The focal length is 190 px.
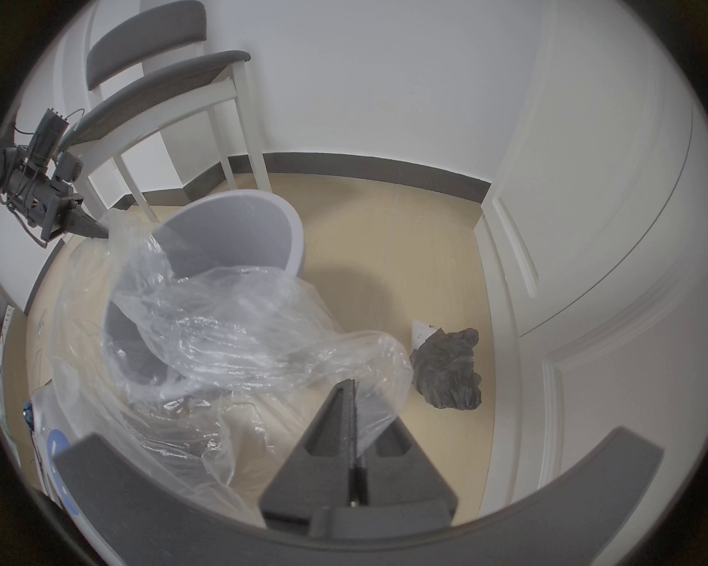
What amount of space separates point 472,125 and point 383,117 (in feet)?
0.944

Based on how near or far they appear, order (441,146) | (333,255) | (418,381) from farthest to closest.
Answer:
(441,146) → (333,255) → (418,381)

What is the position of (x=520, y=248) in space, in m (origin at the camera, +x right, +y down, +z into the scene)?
(0.308, -0.065, 0.280)

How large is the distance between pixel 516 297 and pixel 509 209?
7.69 inches

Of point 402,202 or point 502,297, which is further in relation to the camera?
point 402,202

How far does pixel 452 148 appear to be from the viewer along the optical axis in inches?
20.23

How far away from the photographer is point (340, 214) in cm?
55.4

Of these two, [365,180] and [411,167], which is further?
[365,180]

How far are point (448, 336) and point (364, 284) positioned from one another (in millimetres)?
239

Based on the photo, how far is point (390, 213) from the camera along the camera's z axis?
565 millimetres

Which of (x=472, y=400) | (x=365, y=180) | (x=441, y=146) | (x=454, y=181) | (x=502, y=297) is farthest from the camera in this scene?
(x=365, y=180)

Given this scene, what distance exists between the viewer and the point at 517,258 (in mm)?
280

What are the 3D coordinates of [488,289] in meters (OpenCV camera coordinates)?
(0.321, 0.015, 0.397)

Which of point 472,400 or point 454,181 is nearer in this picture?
point 472,400

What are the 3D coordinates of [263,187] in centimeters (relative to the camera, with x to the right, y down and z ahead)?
(-21.7, -23.2, 40.4)

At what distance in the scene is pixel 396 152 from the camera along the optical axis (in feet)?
1.912

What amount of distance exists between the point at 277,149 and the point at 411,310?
797mm

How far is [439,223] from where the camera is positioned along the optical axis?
1.787 feet

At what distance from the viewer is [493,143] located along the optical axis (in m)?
0.449

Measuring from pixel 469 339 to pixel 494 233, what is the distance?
0.340 metres

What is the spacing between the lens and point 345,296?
0.391 meters

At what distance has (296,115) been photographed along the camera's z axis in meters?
0.530

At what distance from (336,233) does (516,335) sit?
1.521ft
